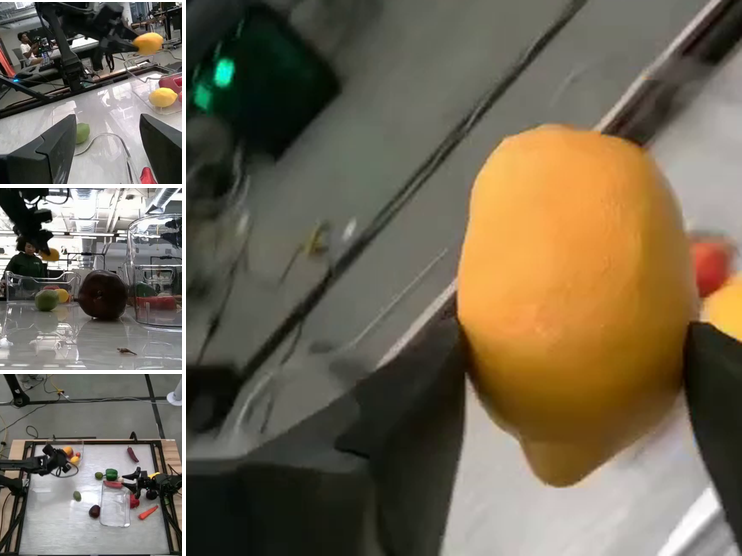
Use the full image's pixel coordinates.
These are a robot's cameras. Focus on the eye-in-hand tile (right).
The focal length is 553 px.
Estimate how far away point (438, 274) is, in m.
1.651
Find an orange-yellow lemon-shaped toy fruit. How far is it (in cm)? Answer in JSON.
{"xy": [574, 300], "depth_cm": 9.4}
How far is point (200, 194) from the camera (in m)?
2.562
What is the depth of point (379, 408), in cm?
7.1
